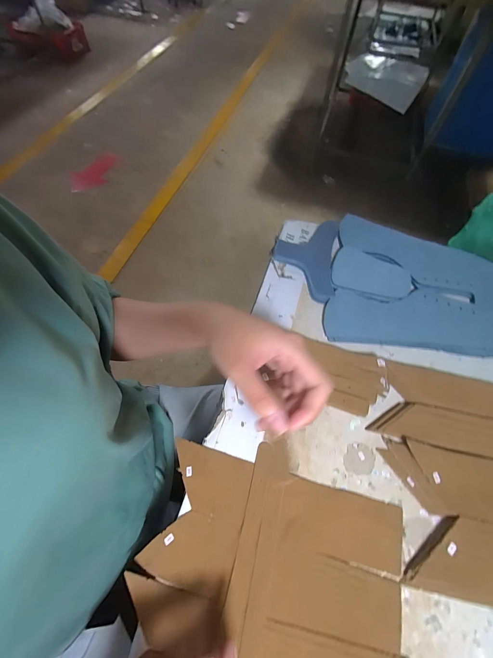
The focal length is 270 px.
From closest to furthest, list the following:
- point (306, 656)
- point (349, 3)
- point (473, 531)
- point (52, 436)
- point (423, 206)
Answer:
point (52, 436) < point (306, 656) < point (473, 531) < point (349, 3) < point (423, 206)

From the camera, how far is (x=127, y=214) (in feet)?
5.88

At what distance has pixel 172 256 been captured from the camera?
63.69 inches

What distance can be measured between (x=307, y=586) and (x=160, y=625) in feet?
0.41

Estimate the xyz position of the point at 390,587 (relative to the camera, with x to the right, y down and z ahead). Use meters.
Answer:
(0.127, 0.228, 0.241)

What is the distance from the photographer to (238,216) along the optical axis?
1746 millimetres

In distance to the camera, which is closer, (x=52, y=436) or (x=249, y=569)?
(x=52, y=436)

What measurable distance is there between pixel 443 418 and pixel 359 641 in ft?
0.70

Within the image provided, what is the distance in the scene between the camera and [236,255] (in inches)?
64.90

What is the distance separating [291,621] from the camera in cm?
22.7

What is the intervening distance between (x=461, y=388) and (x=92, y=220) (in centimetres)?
207.9

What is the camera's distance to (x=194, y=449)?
0.29 m

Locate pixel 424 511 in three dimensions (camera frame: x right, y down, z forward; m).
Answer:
(0.176, 0.179, 0.269)

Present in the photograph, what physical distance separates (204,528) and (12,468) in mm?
182

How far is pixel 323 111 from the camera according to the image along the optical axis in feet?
7.10

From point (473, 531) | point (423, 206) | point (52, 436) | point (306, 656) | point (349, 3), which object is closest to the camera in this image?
point (52, 436)

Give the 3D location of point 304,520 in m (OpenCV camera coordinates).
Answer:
(0.055, 0.182, 0.259)

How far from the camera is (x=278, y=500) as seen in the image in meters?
0.27

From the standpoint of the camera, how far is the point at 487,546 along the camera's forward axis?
0.25 m

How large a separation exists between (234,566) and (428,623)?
170mm

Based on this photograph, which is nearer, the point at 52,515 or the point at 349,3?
the point at 52,515

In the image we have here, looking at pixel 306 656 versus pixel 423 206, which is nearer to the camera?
pixel 306 656

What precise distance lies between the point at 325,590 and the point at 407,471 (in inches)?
5.24
